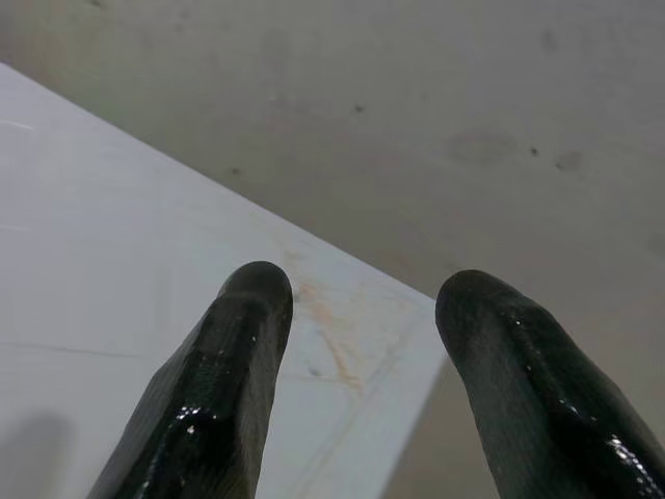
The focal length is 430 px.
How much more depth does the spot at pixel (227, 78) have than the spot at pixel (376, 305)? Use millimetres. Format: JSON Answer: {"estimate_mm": 447}
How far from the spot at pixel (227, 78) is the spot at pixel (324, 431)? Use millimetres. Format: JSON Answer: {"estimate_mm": 744}
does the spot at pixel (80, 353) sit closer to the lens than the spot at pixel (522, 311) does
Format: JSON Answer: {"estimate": false}
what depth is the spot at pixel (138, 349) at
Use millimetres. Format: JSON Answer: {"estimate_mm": 248}
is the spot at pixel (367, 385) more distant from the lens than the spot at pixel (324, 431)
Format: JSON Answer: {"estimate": true}
